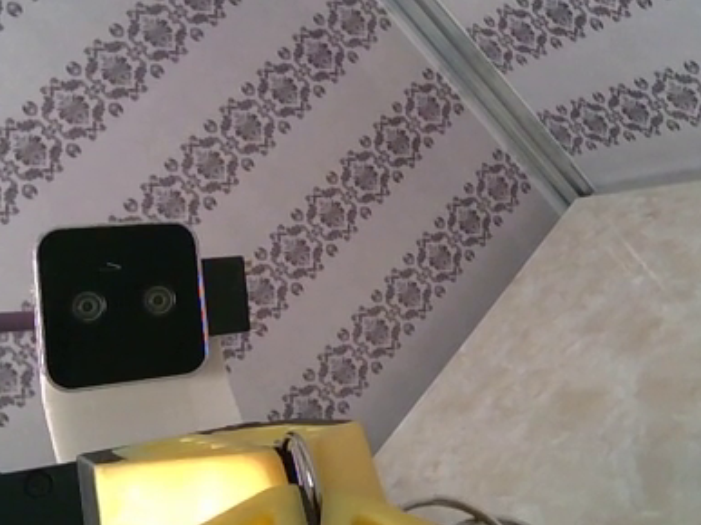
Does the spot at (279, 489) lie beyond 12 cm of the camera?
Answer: No
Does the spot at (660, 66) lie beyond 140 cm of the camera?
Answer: No
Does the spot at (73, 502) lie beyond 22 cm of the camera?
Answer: No
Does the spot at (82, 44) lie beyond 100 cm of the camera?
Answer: No
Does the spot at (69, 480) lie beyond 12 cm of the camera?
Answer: Yes
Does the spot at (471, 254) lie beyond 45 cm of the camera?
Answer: Yes
